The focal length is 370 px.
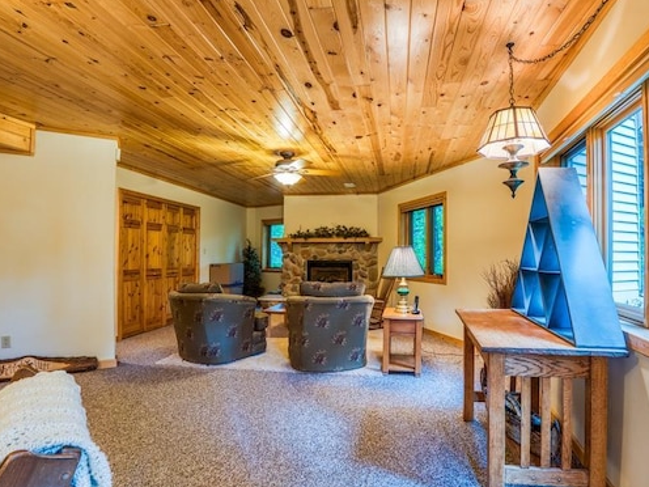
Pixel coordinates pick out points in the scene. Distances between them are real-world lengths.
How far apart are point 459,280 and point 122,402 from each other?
3.73m

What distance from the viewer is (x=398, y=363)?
3.72 m

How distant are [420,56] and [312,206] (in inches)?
192

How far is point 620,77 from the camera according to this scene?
1.55 metres

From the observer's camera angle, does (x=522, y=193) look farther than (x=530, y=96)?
Yes

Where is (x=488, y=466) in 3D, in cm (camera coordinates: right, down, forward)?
(77, 104, 163)

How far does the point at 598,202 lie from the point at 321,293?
2377 mm

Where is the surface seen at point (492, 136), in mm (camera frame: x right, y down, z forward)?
(948, -596, 2001)

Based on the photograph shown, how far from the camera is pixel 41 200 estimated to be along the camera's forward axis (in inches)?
152

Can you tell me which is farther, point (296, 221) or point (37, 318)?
point (296, 221)

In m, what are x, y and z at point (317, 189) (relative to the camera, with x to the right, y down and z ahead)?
(-0.09, -0.95, 6.57)

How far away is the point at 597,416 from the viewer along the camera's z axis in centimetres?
150

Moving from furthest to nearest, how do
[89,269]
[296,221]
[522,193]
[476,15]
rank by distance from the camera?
[296,221]
[89,269]
[522,193]
[476,15]

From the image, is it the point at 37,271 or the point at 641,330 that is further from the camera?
the point at 37,271

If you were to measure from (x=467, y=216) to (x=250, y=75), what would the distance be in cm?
304

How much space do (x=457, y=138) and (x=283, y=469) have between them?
3244 mm

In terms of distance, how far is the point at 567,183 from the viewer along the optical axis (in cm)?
180

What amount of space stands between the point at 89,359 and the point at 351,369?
256cm

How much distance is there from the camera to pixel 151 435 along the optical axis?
8.15 feet

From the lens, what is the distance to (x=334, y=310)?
3.52m

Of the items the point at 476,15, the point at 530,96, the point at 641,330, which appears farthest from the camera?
the point at 530,96

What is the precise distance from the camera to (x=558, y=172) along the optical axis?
73.4 inches

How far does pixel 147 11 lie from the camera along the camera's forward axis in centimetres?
194
